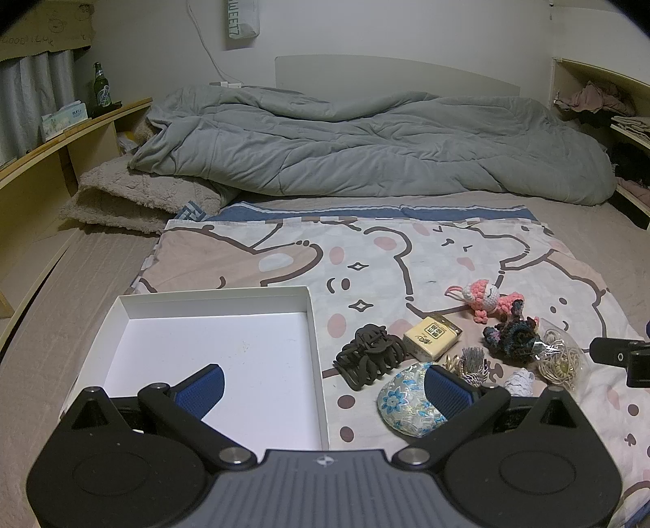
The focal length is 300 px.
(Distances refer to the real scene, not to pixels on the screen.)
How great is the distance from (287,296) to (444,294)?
0.859ft

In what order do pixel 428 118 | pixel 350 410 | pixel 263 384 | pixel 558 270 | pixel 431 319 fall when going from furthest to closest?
pixel 428 118
pixel 558 270
pixel 431 319
pixel 263 384
pixel 350 410

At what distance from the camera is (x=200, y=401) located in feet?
0.362

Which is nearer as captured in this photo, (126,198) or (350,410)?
(350,410)

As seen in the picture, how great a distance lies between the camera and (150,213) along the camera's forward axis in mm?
661

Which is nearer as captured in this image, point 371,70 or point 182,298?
point 182,298

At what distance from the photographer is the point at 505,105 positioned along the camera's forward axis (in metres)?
0.909

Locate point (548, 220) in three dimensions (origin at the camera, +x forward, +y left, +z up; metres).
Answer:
(0.708, -0.670, 0.227)

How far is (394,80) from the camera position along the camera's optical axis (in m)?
1.018

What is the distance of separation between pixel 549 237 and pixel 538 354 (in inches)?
17.51

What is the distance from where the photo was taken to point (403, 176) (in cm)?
79.2

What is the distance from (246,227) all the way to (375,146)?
482 millimetres

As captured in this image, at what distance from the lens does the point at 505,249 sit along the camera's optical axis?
0.582 m

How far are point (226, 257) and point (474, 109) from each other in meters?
1.084

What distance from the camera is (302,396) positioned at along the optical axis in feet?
1.178

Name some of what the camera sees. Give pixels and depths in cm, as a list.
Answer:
- shallow white cardboard tray (122, 309): 41.9 cm

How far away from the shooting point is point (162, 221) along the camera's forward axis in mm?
668

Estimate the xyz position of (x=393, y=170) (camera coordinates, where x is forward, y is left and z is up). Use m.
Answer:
(0.788, -0.193, 0.355)
